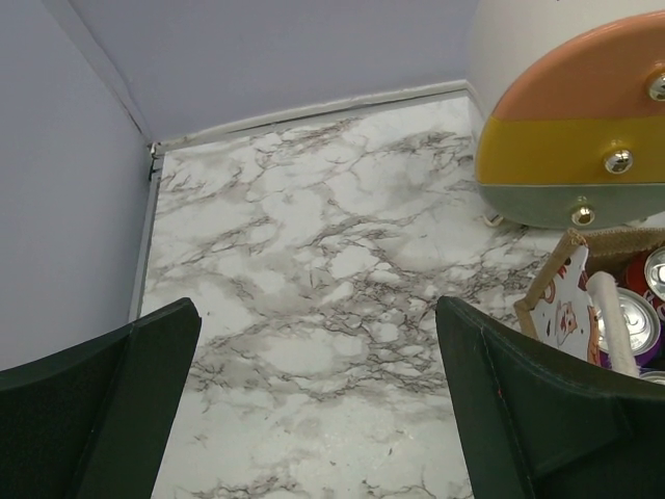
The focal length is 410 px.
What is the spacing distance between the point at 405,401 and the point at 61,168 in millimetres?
459

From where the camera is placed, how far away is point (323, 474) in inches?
14.96

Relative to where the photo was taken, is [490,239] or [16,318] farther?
[490,239]

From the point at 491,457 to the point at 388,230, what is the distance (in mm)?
416

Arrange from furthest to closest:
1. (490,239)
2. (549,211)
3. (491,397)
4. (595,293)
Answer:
(490,239) → (549,211) → (595,293) → (491,397)

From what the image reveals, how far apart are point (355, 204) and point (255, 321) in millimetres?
197

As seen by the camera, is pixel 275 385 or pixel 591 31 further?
pixel 275 385

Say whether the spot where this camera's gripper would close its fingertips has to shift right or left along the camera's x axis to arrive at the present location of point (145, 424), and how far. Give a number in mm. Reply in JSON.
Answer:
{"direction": "left", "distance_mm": 43}

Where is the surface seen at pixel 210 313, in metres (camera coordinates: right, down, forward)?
(-0.149, 0.069, 0.481)

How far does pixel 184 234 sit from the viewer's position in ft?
1.80

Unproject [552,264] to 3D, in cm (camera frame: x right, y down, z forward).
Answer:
(18.2, 0.8, 34.1)

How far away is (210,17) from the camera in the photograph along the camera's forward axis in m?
0.52

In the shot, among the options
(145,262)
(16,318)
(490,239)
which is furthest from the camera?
(145,262)

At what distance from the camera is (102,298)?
49.2cm

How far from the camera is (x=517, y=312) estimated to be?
42.6 cm

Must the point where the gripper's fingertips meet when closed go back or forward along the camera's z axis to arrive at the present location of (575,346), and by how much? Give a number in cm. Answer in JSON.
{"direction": "forward", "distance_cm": 14.5}

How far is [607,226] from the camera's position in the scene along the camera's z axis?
1.457 ft

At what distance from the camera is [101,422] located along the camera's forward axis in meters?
0.09

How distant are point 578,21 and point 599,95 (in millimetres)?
57

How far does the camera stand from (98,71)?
556 millimetres

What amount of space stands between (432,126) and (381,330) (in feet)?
1.03

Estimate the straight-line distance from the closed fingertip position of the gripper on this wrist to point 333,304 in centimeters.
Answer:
31.9

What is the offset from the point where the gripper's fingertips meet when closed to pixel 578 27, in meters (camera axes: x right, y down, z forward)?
(0.177, -0.178, 0.134)

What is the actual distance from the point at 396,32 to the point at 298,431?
20.68 inches

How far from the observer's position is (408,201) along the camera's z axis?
524mm

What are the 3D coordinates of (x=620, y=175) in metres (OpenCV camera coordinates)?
(0.264, -0.074, 0.373)
